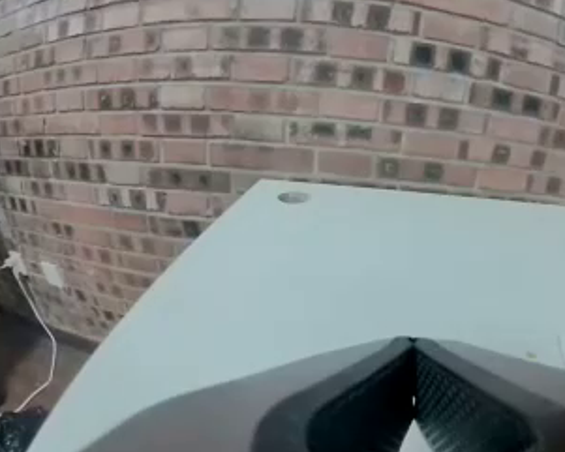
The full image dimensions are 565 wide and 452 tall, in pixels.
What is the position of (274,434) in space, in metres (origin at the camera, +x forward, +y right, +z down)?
(0.055, -0.005, 0.042)

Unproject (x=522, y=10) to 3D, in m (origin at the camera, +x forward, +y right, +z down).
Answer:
(0.325, 0.432, -0.444)

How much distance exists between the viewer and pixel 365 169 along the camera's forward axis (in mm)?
568

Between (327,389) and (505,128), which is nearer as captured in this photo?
(327,389)

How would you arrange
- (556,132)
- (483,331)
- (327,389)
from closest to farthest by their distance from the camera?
(327,389) → (483,331) → (556,132)

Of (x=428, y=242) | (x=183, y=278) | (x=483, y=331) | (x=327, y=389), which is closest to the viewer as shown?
(x=327, y=389)

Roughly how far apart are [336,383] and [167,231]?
2.484ft

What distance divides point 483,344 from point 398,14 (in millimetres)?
562

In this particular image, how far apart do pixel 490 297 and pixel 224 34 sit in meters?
0.65

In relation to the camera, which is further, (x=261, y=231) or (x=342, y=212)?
(x=342, y=212)

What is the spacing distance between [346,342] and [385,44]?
0.51 meters

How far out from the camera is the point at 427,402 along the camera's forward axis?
83mm

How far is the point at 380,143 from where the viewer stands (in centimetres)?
53.6

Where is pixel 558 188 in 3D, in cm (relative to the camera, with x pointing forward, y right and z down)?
(44.8, 63.8, -8.1)

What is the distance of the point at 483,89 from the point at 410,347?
573mm

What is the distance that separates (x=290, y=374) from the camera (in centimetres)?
8.4

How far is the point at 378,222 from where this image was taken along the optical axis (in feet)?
1.41

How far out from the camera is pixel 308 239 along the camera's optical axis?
0.39 m

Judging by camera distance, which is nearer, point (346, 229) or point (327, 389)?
point (327, 389)

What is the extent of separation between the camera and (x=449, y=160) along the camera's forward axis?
0.51m

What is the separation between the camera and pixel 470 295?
0.25 meters

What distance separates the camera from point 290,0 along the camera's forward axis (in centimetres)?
46.8

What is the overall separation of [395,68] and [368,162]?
0.20 m
